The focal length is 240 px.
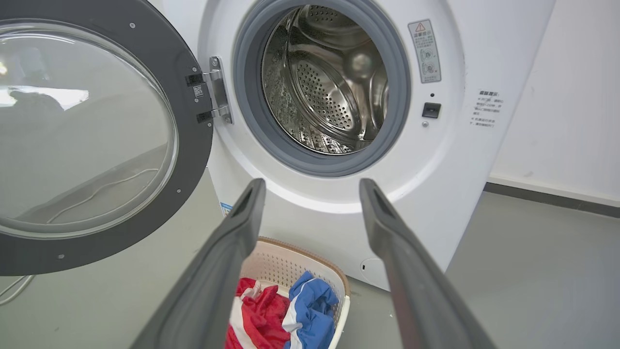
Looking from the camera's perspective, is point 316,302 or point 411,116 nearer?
point 411,116

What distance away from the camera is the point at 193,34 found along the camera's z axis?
452 mm

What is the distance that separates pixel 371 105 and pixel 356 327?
621 mm

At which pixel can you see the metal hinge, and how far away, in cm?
[218,92], 50.0 cm

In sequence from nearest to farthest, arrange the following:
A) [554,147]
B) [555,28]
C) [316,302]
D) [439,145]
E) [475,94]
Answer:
[475,94] → [439,145] → [316,302] → [555,28] → [554,147]

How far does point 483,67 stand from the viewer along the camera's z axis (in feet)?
0.933

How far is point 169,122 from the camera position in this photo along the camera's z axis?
448mm

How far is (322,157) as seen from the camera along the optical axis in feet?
1.703

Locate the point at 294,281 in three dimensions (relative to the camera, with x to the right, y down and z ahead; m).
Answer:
(-0.032, 0.276, 0.602)

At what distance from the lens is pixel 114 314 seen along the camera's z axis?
1.925 feet

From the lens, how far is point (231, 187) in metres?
0.644

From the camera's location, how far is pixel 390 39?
32.9 cm

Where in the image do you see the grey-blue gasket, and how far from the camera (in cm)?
(252,126), 52.8 cm

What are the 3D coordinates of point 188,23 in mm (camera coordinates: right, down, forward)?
(-225, -280, 445)

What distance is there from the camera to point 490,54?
0.275 m

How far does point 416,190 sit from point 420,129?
0.344ft

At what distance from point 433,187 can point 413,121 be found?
115mm

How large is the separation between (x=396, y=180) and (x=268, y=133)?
29.0 centimetres

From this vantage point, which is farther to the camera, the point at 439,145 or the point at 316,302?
the point at 316,302
